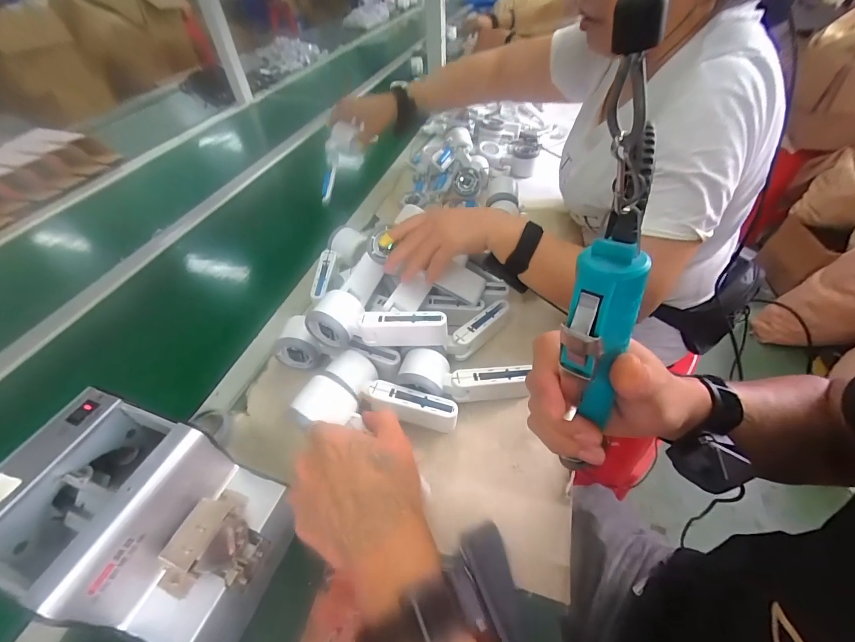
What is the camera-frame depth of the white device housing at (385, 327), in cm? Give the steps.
Edge pixels: (305, 318), (447, 318)
True size parallel to the image plane ≈ 17.2 cm
Apparent size = 447 - 305 = 142 px
Focal length ≈ 370 px
Depth = focal length × true size / apparent size = 370 × 17.2 / 142 = 44.8 cm
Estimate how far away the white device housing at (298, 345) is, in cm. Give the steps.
Edge pixels: (299, 314), (299, 369)
True size parallel to the image plane ≈ 7.3 cm
Apparent size = 369 - 314 = 55 px
Depth = focal length × true size / apparent size = 370 × 7.3 / 55 = 49.1 cm
